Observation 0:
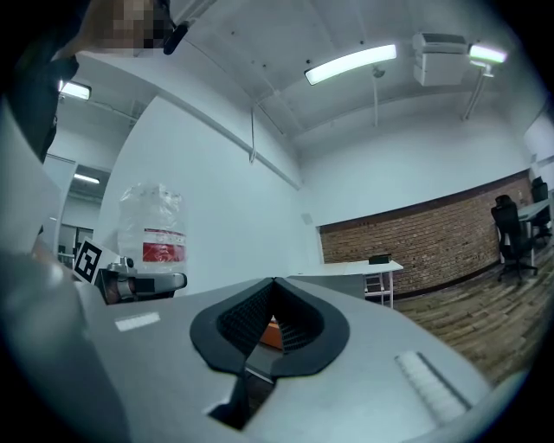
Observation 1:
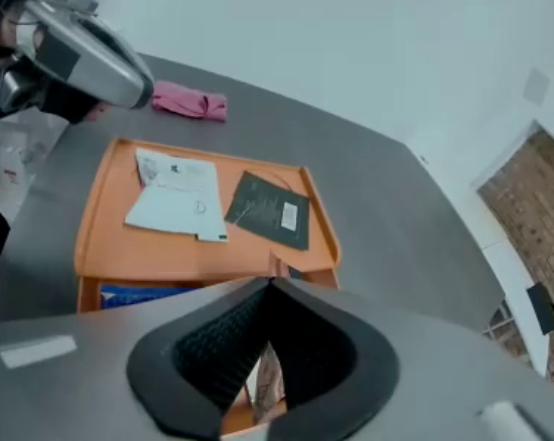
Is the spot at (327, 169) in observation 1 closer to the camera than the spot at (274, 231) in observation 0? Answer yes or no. yes
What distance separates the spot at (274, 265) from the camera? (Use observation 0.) 4.0 feet
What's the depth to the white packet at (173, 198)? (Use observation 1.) 0.6 feet
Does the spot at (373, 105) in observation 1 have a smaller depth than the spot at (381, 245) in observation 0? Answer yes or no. yes
